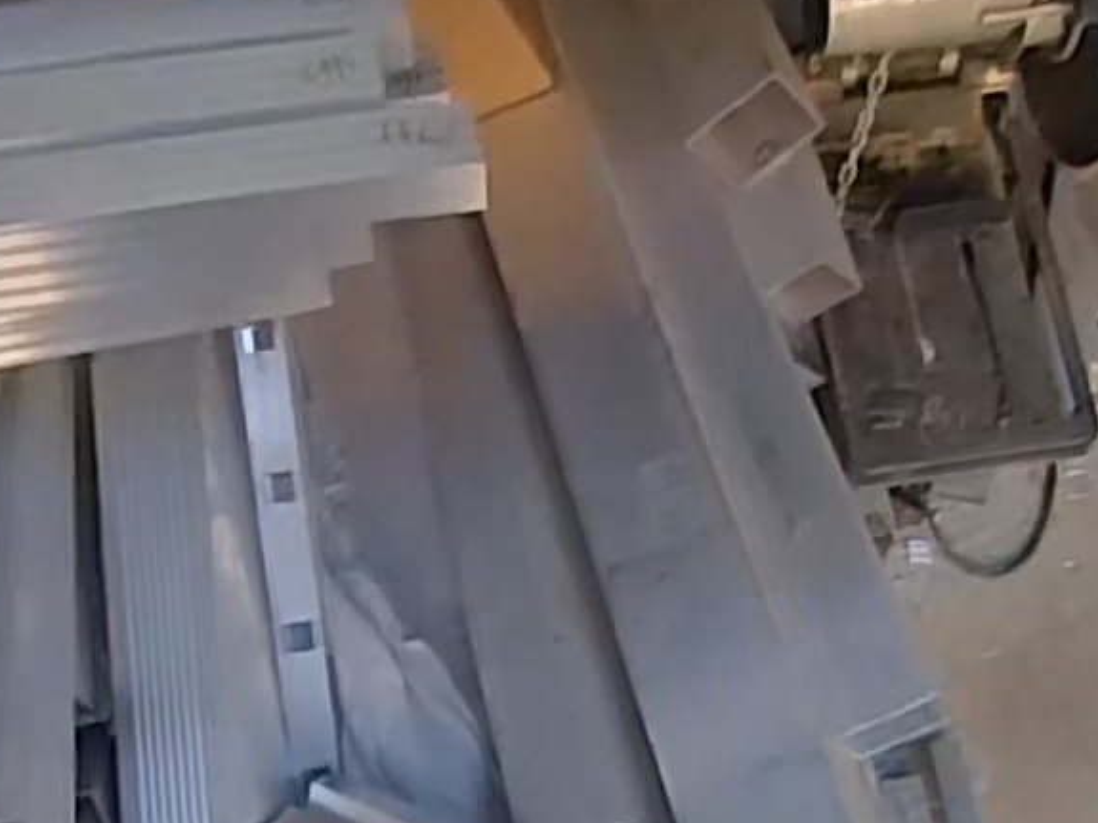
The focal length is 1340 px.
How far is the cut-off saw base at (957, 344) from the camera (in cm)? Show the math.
Edges: (953, 203), (953, 476)
Actual size ≈ 27.5 cm
Apparent size = 476 - 203 = 273 px
Depth = focal length · actual size / apparent size = 1340 · 27.5 / 273 = 135.0 cm
